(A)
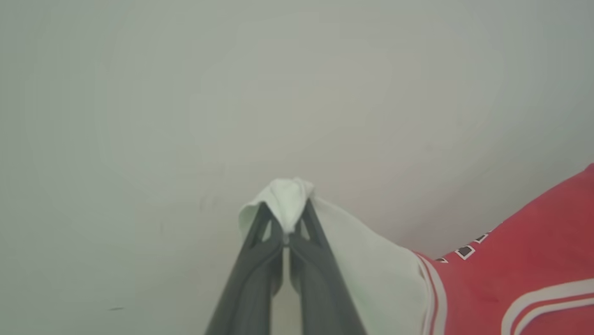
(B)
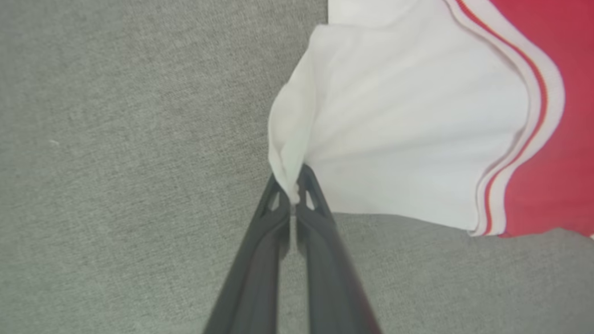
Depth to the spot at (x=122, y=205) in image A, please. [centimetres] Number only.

29.3

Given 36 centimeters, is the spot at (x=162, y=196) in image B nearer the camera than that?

yes

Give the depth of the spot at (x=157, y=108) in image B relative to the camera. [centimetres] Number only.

14.7

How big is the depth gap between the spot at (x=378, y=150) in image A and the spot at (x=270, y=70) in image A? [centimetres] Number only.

4.8

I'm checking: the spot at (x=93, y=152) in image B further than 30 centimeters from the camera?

no

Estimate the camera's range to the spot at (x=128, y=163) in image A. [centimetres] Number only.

28.3

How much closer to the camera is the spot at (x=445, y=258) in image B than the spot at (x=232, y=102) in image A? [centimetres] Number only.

13.2

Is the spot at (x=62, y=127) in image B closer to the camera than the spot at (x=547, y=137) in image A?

yes

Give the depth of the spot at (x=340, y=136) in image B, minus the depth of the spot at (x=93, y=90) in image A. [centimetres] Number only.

-11.4

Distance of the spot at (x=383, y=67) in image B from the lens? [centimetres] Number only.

14.5

